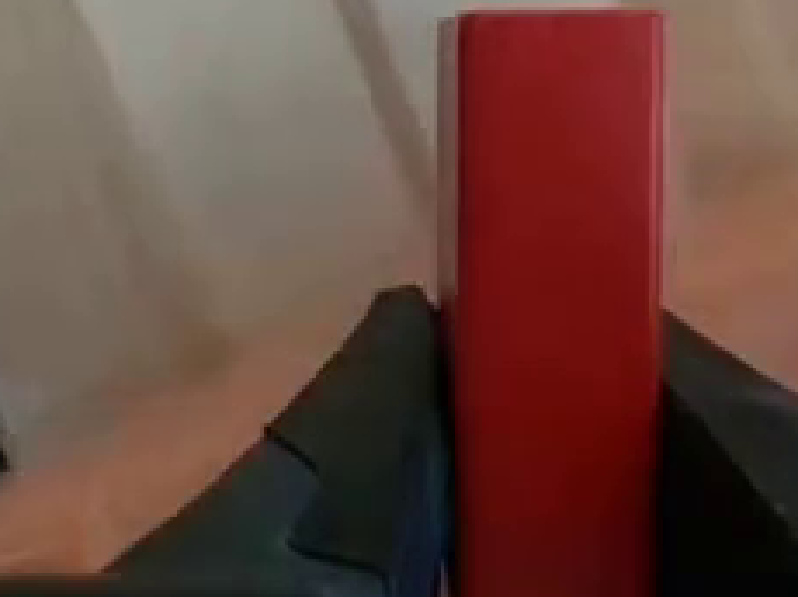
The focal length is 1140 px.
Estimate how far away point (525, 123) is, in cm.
8.0
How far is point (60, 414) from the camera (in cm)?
21.9
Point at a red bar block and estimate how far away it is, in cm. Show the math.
Position in the image: (549, 154)
Opposite edges: (452, 388), (657, 388)
Span in the image = 657 - 452 = 205 px
True span ~ 1.5 cm
Depth = focal length * true span / span in the image = 1140 * 1.5 / 205 = 8.3 cm
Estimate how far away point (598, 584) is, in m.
0.082
